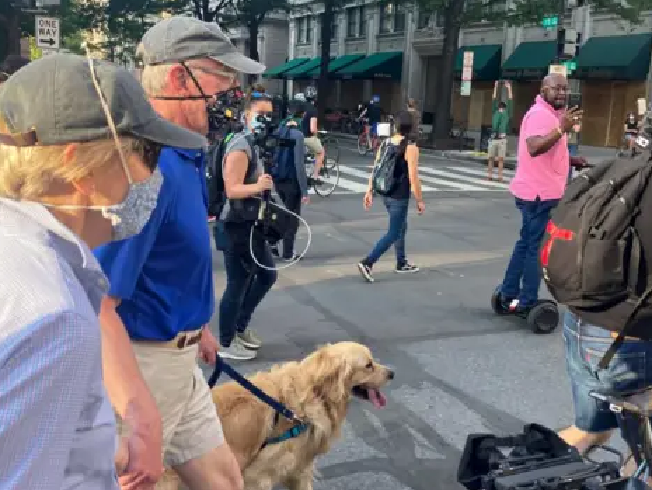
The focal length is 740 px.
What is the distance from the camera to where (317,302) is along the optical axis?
718 cm

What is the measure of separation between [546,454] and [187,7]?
41.8 metres

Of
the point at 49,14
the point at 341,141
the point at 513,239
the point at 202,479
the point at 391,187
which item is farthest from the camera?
the point at 341,141

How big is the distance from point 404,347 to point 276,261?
10.5 ft

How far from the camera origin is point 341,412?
3458 mm

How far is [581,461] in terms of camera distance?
2.38 metres

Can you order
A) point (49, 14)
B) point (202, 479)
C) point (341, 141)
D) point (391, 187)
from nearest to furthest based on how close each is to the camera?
point (202, 479) → point (391, 187) → point (49, 14) → point (341, 141)

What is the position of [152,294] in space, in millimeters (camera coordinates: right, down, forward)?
(-566, 160, 2415)

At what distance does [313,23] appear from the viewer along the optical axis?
5174 centimetres

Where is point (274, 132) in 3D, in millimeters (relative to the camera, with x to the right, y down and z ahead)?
(-570, -1236, 8165)

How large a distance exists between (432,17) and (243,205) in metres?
34.6

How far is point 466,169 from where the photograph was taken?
70.2ft

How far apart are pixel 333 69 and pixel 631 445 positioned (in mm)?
43046

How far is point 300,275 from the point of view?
820cm

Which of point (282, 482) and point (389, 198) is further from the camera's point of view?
point (389, 198)

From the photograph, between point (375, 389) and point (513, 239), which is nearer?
point (375, 389)

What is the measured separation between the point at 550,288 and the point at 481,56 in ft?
109

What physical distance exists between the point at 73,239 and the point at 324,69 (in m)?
35.4

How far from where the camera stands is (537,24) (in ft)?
91.1

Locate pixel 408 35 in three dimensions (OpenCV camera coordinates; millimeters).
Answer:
(4506, -11356, 40142)

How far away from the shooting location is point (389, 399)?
4.90 m

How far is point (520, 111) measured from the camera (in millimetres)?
33587

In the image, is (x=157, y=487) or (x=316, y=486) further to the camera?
(x=316, y=486)
